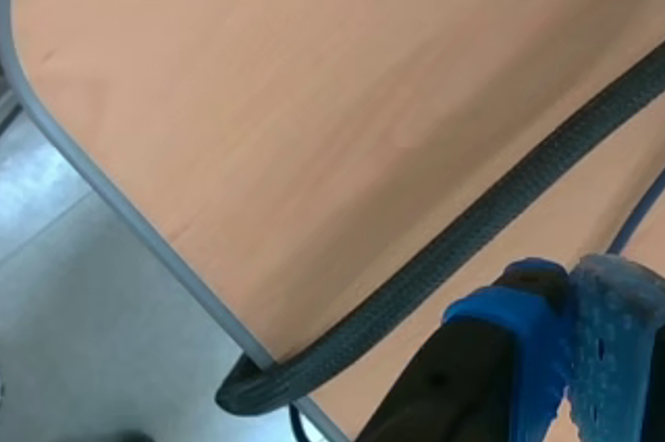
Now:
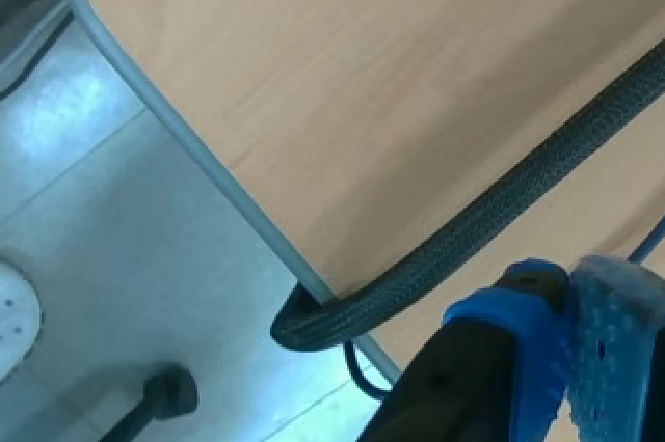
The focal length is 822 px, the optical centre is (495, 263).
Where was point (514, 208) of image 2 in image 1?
[441, 273]
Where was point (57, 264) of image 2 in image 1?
[17, 335]
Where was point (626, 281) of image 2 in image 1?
on the gripper
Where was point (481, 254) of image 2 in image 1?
[416, 317]
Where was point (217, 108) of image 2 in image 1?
[156, 185]
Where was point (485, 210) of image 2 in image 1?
[413, 275]
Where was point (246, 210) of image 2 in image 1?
[186, 281]
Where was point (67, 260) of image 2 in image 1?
[28, 331]
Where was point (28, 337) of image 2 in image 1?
out of view
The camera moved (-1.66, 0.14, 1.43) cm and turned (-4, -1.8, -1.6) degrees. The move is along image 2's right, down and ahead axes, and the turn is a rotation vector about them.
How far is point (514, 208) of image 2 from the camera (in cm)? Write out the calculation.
Match in image 1: (441, 273)
Lens distortion: small
Corrected for the turn = (441, 273) rotated by (4, 1.8, 1.6) degrees = (467, 214)
Disparity in x = 467 − 514 = -47 px
Pixels from centre = 467 − 495 = -28 px
Depth = (focal length × move right − pixels from centre × move ahead) ÷ disparity = (822 × (-1.66) − (-28) × 1.43) ÷ (-47) = (-1364.52 − (-40.04)) ÷ (-47) = -1324.48 ÷ (-47) = 28.2 cm
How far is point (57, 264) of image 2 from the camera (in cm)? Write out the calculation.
Match in image 1: (17, 335)
Lens distortion: small
Corrected for the turn = (17, 335) rotated by (4, 1.8, 1.6) degrees = (51, 264)
Disparity in x = 51 − 57 = -6 px, too small to triangulate
Depth by eye ≈ 104.6 cm
